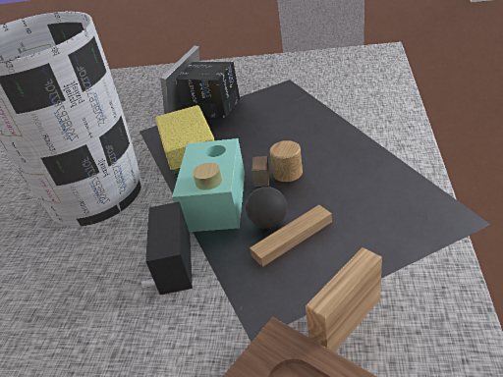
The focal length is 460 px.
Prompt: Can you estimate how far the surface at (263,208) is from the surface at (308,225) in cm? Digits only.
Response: 4.8

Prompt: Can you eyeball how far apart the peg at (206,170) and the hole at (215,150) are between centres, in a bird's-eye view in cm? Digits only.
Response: 5.6

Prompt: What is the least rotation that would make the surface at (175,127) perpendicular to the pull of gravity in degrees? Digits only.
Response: 0

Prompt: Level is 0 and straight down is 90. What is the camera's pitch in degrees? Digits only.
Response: 38

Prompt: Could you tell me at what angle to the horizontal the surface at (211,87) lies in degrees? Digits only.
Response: 90

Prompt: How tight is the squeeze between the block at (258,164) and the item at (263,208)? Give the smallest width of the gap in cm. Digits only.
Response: 4.0

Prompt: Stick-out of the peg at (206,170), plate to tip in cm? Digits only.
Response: 1.5

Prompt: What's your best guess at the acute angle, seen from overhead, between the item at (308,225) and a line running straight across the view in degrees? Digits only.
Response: 35

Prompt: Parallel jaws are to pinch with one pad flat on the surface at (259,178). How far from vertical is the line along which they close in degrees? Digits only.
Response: 90

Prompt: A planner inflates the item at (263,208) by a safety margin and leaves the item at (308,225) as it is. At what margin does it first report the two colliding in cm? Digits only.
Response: 0.7

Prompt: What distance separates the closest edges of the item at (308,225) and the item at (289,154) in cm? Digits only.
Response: 6.4

